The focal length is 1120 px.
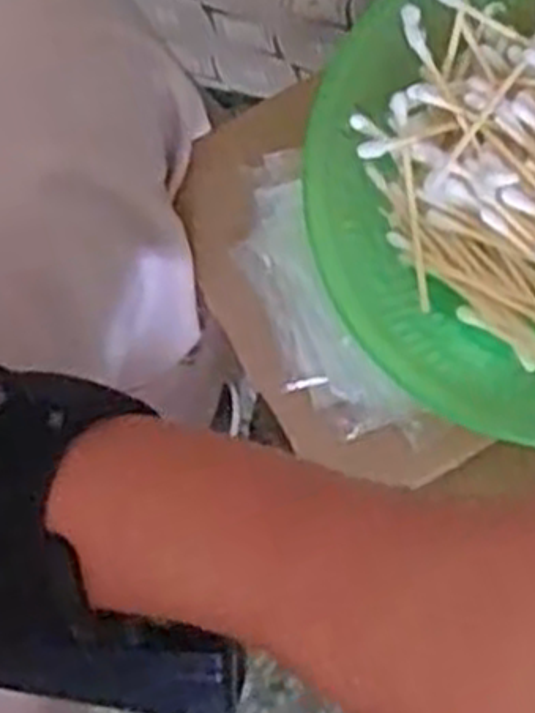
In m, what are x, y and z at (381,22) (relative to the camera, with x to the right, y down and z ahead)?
(0.035, -0.104, 0.343)

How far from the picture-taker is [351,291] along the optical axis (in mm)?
348

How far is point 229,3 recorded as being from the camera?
68.8 centimetres

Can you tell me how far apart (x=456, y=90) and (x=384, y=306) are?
7.3 centimetres

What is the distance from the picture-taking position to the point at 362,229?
353mm

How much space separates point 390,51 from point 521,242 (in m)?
0.073

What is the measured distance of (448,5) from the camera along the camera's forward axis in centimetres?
34.0

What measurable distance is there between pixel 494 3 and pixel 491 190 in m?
0.062

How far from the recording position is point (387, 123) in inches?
14.06

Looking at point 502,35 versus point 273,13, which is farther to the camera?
point 273,13

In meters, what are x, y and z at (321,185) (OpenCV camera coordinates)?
(0.017, -0.054, 0.347)

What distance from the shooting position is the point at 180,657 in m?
0.291

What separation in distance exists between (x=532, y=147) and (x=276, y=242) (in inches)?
3.40

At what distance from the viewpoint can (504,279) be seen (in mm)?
349

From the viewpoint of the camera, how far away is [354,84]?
0.348 metres

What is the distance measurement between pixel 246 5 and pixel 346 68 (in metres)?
0.358

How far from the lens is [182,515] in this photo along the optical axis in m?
0.241

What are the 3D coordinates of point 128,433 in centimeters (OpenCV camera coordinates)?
(-3.0, 1.7, 25.6)

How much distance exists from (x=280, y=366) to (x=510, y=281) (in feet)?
0.265
